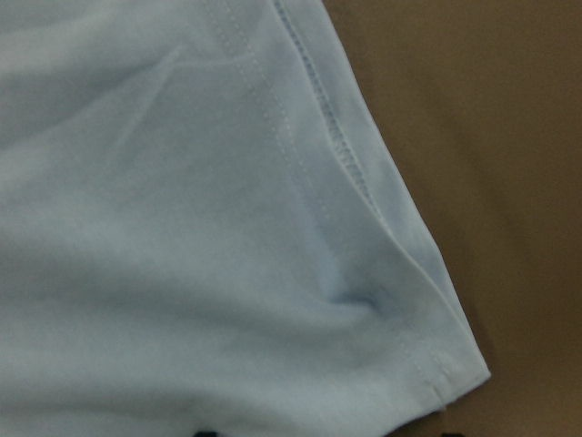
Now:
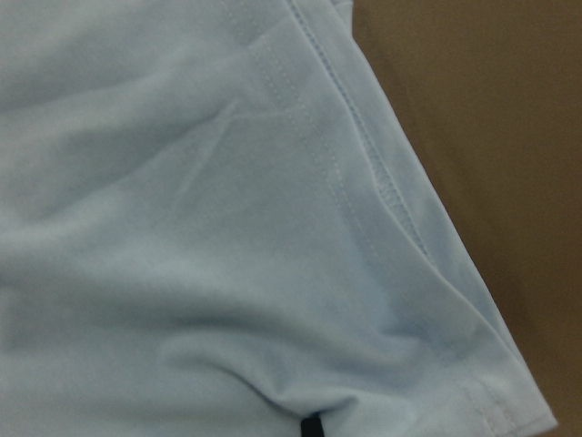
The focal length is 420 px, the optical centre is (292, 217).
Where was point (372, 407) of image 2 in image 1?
[317, 381]
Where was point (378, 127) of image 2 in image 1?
[334, 81]
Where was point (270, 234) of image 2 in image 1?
[213, 193]
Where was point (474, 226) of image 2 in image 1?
[432, 190]
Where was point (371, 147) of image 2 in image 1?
[325, 102]
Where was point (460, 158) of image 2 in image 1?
[420, 118]
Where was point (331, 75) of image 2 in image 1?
[284, 22]
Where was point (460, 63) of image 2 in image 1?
[423, 15]
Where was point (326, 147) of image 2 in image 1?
[277, 101]
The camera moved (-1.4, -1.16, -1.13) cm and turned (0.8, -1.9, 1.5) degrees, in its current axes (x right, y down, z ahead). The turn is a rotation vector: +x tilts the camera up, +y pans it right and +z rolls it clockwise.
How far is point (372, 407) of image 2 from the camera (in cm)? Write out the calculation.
In image 1: (317, 381)
Lens distortion: small
Without the rotation = (317, 381) rotated by (-0.8, 1.9, -1.5) degrees = (336, 387)
Parallax in x = 336 − 372 = -36 px
Pixels from centre = 336 − 292 = 44 px
Depth = (focal length × move right − pixels from centre × move ahead) ÷ parallax = (420 × (-1.4) − 44 × (-1.13)) ÷ (-36) = (-588 − (-49.72)) ÷ (-36) = -538.28 ÷ (-36) = 15.0 cm
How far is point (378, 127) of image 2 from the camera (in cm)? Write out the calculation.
In image 1: (334, 81)
Lens distortion: small
Without the rotation = (334, 81) rotated by (-0.8, 1.9, -1.5) degrees = (344, 86)
Parallax in y = 86 − 127 = -41 px
Pixels from centre = 86 − 217 = -131 px
Depth = (focal length × move down − pixels from centre × move ahead) ÷ parallax = (420 × (-1.16) − (-131) × (-1.13)) ÷ (-41) = (-487.2 − 148.03) ÷ (-41) = -635.23 ÷ (-41) = 15.5 cm
